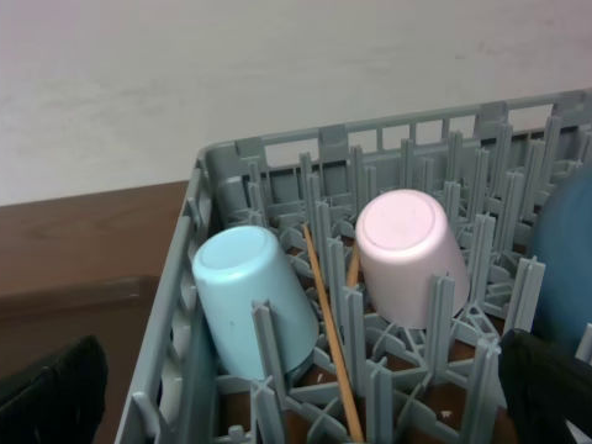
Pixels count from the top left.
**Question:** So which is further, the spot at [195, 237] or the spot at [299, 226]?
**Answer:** spot at [299, 226]

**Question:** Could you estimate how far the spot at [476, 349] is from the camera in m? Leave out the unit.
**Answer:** 0.258

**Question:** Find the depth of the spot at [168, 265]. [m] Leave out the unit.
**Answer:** 0.252

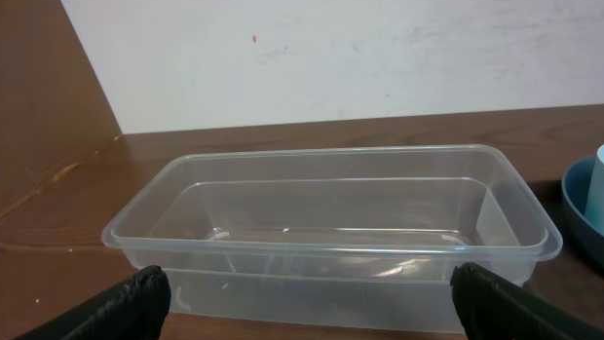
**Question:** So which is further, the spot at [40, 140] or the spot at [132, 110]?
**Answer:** spot at [132, 110]

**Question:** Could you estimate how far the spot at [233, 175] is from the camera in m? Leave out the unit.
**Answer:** 0.343

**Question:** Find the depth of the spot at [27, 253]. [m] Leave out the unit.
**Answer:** 0.397

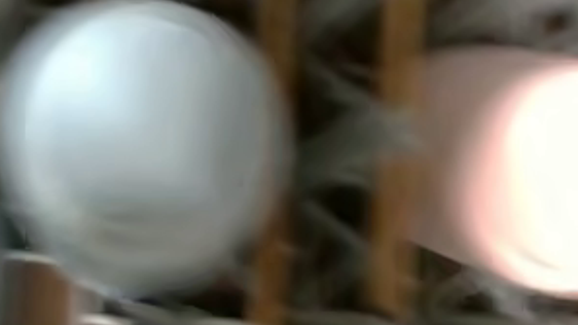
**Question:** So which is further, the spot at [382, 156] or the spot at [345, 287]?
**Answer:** spot at [345, 287]

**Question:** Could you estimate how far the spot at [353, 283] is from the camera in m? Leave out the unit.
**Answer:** 0.232

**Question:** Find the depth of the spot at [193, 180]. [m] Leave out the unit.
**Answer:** 0.127

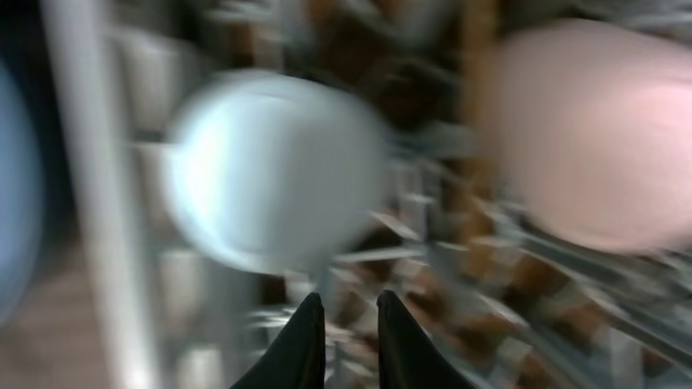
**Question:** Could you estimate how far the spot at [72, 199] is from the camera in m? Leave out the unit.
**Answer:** 0.199

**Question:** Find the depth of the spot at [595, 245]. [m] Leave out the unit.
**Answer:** 0.102

